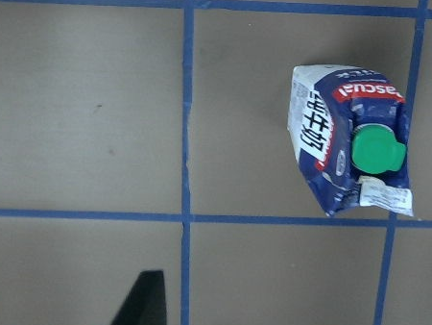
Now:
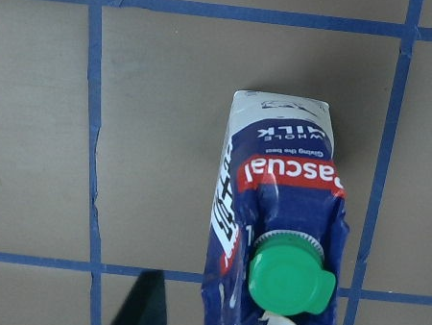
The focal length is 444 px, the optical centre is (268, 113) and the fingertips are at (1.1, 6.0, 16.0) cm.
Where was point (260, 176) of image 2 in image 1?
[351, 93]
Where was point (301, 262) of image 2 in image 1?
[383, 138]
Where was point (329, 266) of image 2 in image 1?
[400, 141]
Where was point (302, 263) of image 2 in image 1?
[384, 138]
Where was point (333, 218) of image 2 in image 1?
[399, 114]
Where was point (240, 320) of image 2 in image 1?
[349, 179]
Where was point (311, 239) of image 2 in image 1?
[387, 128]
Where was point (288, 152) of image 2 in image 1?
[364, 80]
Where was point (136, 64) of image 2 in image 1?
[219, 52]
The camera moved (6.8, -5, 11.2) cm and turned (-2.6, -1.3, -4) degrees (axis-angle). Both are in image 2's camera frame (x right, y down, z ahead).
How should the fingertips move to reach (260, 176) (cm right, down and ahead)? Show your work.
Match in image 1: (351, 93)
Lens distortion: small
Without the rotation = (351, 93) rotated by (2.6, 1.3, 4) degrees = (364, 79)
Parallax in x = 364 - 260 = 104 px
Pixels from centre = 364 - 268 = 96 px
Depth = (focal length * move right - pixels from centre * move ahead) / parallax = (444 * 6.8 - 96 * 11.2) / 104 = (3019.2 - 1075.2) / 104 = 1944 / 104 = 18.7 cm
Right of the camera = (x - centre x) * depth / focal length = (260 - 268) * 18.7 / 444 = -0.3 cm
Down from the camera = (y - centre y) * depth / focal length = (176 - 113) * 18.7 / 444 = 2.7 cm
Offset = (right, down, depth) - fingertips = (-0.3, 2.7, 18.7) - (1.1, 6.0, 16.0) = (-1.4, -3.3, 2.7) cm
Would the fingertips close on that exact spot? no
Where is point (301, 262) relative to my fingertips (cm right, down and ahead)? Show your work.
Match in image 1: (383, 138)
Lens distortion: small
Without the rotation = (383, 138) rotated by (2.6, 1.3, 4) degrees = (392, 126)
Parallax in y = 126 - 262 = -136 px
Pixels from centre = 126 - 113 = 13 px
Depth = (focal length * move down - pixels from centre * move ahead) / parallax = (444 * (-5) - 13 * 11.2) / (-136) = (-2220 - 145.6) / (-136) = -2365.6 / (-136) = 17.4 cm
Right of the camera = (x - centre x) * depth / focal length = (301 - 268) * 17.4 / 444 = 1.3 cm
Down from the camera = (y - centre y) * depth / focal length = (262 - 113) * 17.4 / 444 = 5.8 cm
Offset = (right, down, depth) - fingertips = (1.3, 5.8, 17.4) - (1.1, 6.0, 16.0) = (0.2, -0.2, 1.4) cm
Would the fingertips close on that exact spot? maybe
